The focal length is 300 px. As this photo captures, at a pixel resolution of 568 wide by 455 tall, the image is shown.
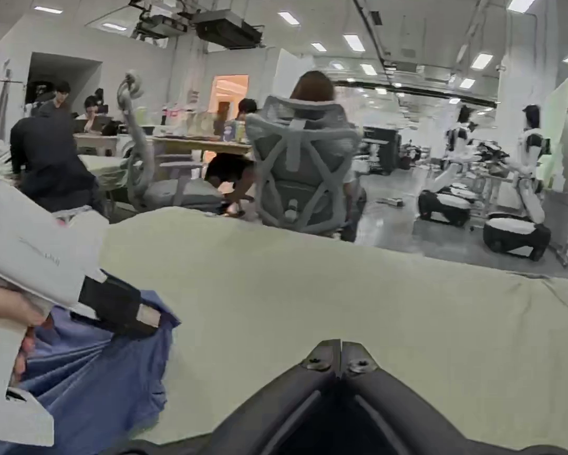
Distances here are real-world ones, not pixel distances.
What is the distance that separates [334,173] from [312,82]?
405 mm

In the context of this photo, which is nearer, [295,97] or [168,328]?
[168,328]

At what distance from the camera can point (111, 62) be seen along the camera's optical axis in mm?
5554

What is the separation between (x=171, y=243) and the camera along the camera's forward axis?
37.11 inches

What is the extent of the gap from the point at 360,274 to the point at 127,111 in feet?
4.673

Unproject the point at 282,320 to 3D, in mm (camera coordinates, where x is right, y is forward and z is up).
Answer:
(-6, 593, -187)

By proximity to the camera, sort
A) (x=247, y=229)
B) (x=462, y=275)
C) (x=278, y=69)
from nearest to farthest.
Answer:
(x=462, y=275), (x=247, y=229), (x=278, y=69)

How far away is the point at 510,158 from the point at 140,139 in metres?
2.922

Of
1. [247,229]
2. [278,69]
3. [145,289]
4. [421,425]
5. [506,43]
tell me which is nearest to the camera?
[421,425]

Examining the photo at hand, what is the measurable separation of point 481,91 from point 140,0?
27.889ft

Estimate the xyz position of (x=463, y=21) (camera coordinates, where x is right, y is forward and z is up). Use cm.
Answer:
(402.4, 505.4, 496.2)

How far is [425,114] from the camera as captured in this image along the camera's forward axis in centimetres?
669.1

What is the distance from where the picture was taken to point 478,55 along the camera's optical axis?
4836 mm

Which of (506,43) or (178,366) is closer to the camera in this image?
(178,366)

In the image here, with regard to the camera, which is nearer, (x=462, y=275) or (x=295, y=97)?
(x=462, y=275)

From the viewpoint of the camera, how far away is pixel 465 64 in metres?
5.814

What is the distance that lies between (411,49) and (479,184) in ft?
17.578

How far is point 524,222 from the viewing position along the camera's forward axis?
2.240 metres

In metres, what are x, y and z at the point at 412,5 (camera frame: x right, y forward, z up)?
(2.804, 5.326, 5.316)

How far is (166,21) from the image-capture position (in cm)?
569.8

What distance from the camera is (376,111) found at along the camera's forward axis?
725.0 centimetres

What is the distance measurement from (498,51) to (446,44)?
1.823 meters

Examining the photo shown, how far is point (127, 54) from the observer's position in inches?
227.82
